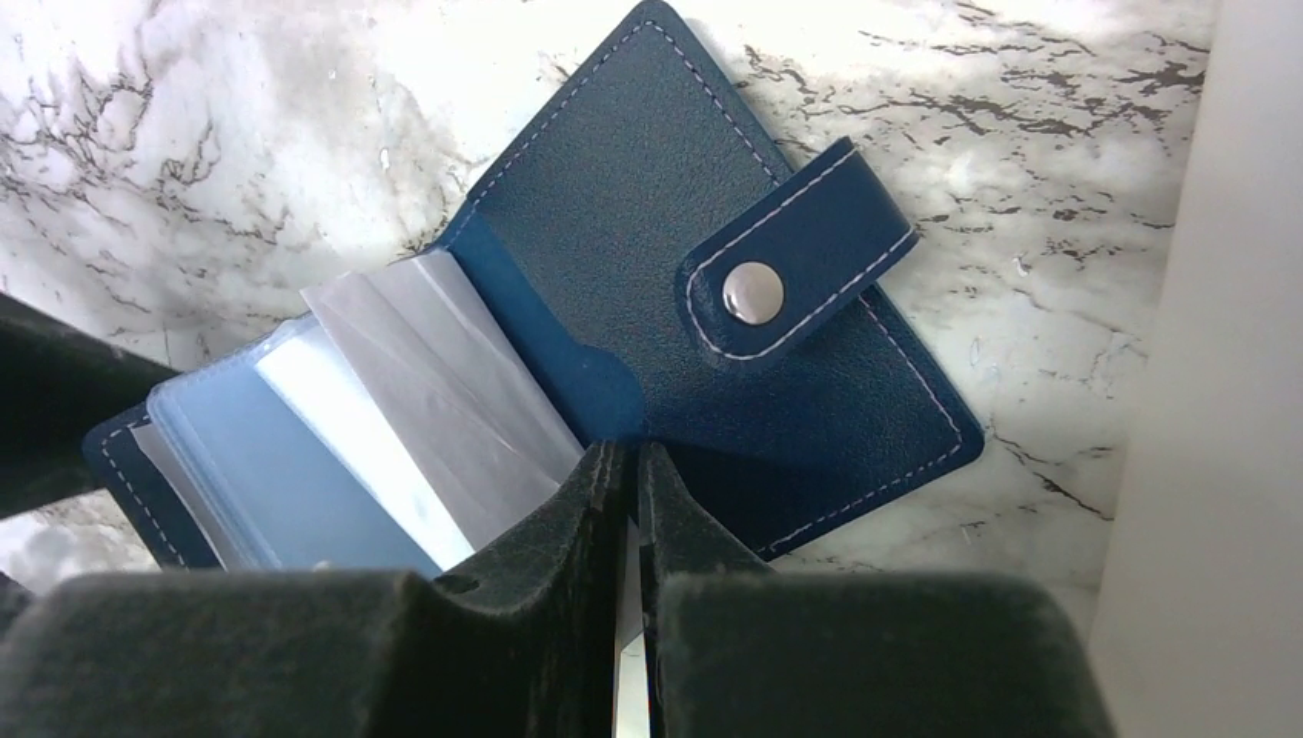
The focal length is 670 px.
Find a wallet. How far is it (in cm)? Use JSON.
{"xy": [639, 200], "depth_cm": 13.3}
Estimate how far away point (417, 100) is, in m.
0.151
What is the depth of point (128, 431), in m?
0.130
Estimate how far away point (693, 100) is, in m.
0.124
